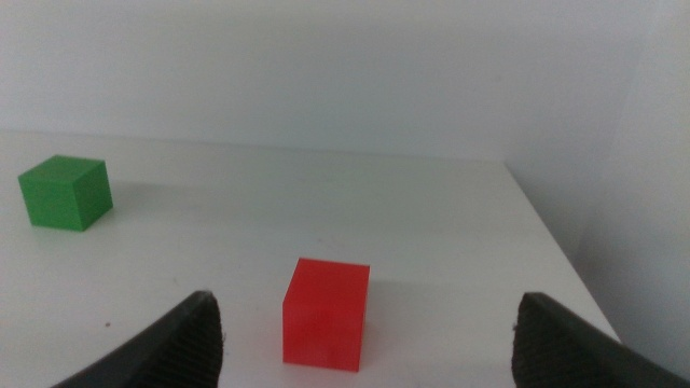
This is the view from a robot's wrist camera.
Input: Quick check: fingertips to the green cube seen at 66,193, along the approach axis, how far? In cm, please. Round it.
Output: Roughly 30 cm.
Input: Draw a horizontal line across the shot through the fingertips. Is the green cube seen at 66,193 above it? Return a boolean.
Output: True.
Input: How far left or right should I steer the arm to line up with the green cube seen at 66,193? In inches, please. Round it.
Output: 10 in left, more or less.
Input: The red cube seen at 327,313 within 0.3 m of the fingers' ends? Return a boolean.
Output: True
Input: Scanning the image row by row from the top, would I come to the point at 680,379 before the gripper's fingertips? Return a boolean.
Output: False.
